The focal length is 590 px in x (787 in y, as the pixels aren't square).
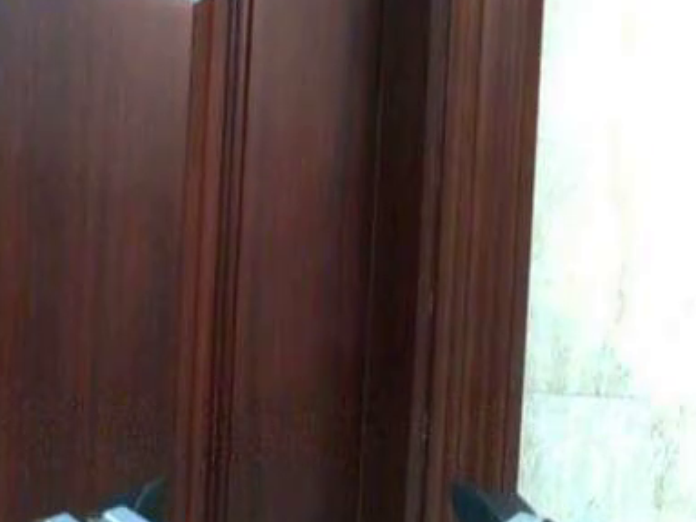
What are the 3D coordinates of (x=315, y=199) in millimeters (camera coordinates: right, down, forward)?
(-30, -40, 515)

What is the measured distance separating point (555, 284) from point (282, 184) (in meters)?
0.224

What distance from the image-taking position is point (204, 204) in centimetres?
48.8

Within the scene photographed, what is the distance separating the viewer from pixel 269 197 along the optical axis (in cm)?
50.4

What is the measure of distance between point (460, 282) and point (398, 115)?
12.2cm

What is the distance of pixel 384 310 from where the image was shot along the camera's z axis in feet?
1.610

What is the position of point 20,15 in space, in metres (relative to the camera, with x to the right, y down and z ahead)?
(-0.257, -0.145, 0.444)

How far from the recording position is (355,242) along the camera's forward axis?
0.524m

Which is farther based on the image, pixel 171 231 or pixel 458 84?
pixel 171 231

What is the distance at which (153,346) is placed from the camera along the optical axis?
475 mm

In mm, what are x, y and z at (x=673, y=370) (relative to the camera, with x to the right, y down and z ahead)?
(256, 66, 498)

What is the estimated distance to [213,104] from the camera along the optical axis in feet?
1.608

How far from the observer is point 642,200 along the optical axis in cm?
49.1

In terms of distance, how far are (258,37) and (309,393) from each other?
232 millimetres

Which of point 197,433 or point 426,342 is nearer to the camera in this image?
point 426,342

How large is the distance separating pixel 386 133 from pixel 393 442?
7.49 inches

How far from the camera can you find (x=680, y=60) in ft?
1.650

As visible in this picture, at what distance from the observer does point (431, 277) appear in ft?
1.426

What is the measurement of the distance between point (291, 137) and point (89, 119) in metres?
0.166

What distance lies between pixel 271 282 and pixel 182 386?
10.0cm

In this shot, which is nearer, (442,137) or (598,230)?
(442,137)
